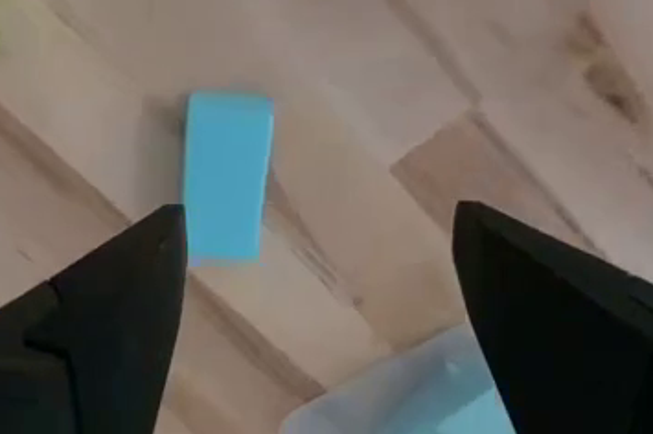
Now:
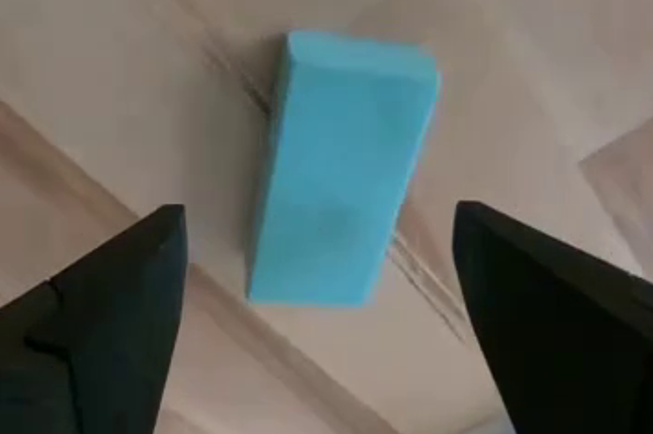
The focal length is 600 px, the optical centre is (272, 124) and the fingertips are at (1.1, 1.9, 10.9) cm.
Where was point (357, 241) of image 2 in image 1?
[238, 211]
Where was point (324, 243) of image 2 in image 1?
[217, 213]
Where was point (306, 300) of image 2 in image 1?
[213, 255]
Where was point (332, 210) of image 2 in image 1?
[223, 195]
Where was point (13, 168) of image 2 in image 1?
[40, 175]
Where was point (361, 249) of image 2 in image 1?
[241, 216]
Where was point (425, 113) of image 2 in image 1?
[266, 133]
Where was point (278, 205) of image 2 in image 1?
[191, 191]
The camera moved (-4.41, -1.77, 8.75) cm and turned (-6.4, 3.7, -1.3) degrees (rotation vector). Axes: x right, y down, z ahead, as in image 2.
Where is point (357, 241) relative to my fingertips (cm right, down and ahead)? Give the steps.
Same point in image 1: (238, 211)
Lens distortion: small
Corrected for the turn = (238, 211) rotated by (6.4, -3.7, 1.3) degrees = (198, 142)
Parallax in x = 198 − 357 = -159 px
Pixels from centre = 198 − 272 = -74 px
Depth = (focal length × move right − pixels from centre × move ahead) ÷ parallax = (600 × (-4.41) − (-74) × 8.75) ÷ (-159) = (-2646 − (-647.5)) ÷ (-159) = -1998.5 ÷ (-159) = 12.6 cm
Right of the camera = (x − centre x) × depth ÷ focal length = (357 − 272) × 12.6 ÷ 600 = 1.8 cm
Down from the camera = (y − centre y) × depth ÷ focal length = (241 − 124) × 12.6 ÷ 600 = 2.5 cm
Offset = (right, down, depth) − fingertips = (1.8, 2.5, 12.6) − (1.1, 1.9, 10.9) = (0.7, 0.6, 1.7) cm
Is that point where the fingertips would close? maybe
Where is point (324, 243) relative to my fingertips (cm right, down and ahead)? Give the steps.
Same point in image 1: (217, 213)
Lens distortion: small
Corrected for the turn = (217, 213) rotated by (6.4, -3.7, 1.3) degrees = (177, 144)
Parallax in x = 177 − 324 = -147 px
Pixels from centre = 177 − 272 = -95 px
Depth = (focal length × move right − pixels from centre × move ahead) ÷ parallax = (600 × (-4.41) − (-95) × 8.75) ÷ (-147) = (-2646 − (-831.25)) ÷ (-147) = -1814.75 ÷ (-147) = 12.3 cm
Right of the camera = (x − centre x) × depth ÷ focal length = (324 − 272) × 12.3 ÷ 600 = 1.1 cm
Down from the camera = (y − centre y) × depth ÷ focal length = (243 − 124) × 12.3 ÷ 600 = 2.4 cm
Offset = (right, down, depth) − fingertips = (1.1, 2.4, 12.3) − (1.1, 1.9, 10.9) = (0.0, 0.5, 1.4) cm
Is that point where the fingertips would close? maybe
